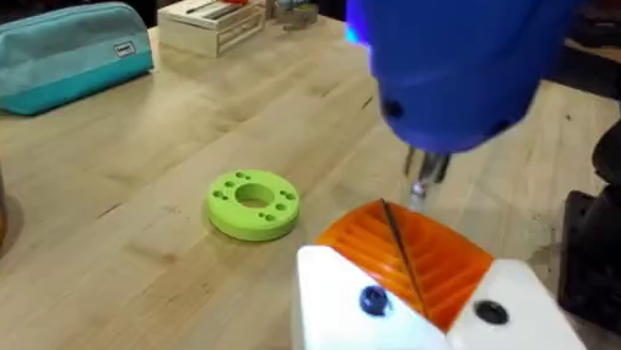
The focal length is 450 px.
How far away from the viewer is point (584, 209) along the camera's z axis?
47.5cm

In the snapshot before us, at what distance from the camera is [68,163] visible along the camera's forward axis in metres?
0.431

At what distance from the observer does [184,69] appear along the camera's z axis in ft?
2.095

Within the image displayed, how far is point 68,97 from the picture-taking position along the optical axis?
51.3 cm

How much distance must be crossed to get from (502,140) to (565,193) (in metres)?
0.107

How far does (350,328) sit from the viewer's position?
0.277ft

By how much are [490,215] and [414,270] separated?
0.395 meters

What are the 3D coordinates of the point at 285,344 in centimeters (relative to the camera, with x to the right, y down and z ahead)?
(-1.8, 12.1, 31.4)

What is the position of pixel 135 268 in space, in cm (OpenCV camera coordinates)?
(-13.8, 7.4, 34.3)

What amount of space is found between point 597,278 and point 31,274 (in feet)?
1.517

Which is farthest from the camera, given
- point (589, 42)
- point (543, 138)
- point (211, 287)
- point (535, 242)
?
point (589, 42)

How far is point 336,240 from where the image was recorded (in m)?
0.113

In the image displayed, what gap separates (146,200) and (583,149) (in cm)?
55.1

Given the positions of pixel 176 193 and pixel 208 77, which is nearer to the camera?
pixel 176 193

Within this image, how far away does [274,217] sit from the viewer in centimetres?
39.2

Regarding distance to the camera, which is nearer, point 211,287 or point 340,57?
point 211,287

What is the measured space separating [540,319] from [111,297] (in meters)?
0.305

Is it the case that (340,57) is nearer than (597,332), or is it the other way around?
(597,332)

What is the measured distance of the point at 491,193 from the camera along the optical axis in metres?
0.501

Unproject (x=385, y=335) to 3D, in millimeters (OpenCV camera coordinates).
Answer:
(14, 30, 83)

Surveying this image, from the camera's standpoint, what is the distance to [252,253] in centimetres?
37.5

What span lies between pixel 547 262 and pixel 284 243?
24.3cm

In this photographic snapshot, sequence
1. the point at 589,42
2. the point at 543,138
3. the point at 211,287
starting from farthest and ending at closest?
the point at 589,42
the point at 543,138
the point at 211,287
